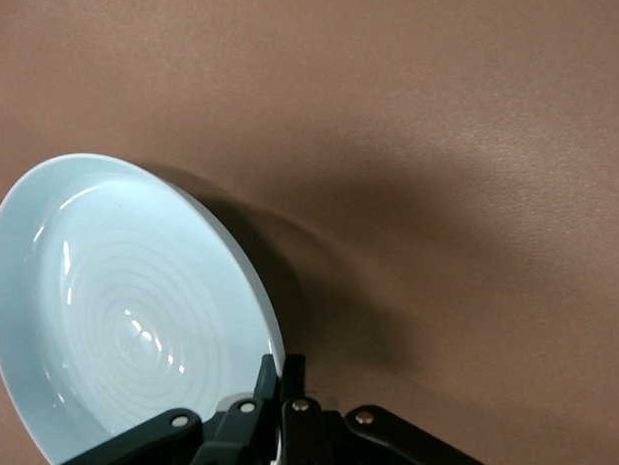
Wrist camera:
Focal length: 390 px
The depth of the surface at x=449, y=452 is nine centimetres.
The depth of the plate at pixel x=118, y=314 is twenty centimetres.
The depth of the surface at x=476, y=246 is sixteen centimetres.
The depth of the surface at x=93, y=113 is twenty-one centimetres.
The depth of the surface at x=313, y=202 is eighteen centimetres.
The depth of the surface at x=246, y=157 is nineteen centimetres.
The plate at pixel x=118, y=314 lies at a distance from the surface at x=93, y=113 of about eleven centimetres.
